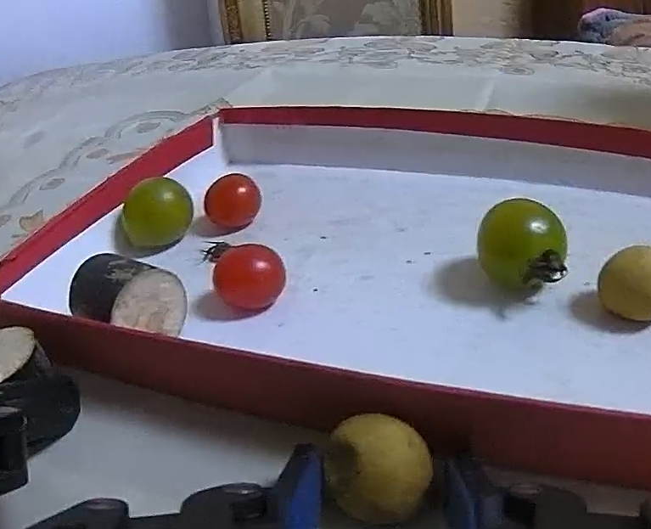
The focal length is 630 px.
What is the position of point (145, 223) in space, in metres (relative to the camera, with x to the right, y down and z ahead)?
(-0.083, -0.019, 0.284)

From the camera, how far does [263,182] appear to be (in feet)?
1.15

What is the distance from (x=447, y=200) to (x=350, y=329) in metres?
0.10

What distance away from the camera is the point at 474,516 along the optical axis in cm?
9.9

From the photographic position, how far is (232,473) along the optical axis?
17.7 cm

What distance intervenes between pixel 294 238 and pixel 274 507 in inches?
7.91

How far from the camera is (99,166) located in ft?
1.40

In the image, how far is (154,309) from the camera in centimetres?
22.1

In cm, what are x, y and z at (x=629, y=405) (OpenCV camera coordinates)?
(9.3, 4.3, 17.6)

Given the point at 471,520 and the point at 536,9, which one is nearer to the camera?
the point at 471,520

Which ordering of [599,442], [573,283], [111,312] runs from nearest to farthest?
[599,442]
[111,312]
[573,283]

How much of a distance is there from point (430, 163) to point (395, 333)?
0.13m

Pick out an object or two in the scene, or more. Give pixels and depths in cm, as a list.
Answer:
- small tan round fruit [378, 468]: 13.4 cm

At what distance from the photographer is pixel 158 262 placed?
0.952 feet

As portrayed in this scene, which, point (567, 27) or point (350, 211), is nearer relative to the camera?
point (350, 211)

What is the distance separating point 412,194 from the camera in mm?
313

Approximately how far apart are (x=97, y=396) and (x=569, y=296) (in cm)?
17.7

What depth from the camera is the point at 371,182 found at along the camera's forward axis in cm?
32.9
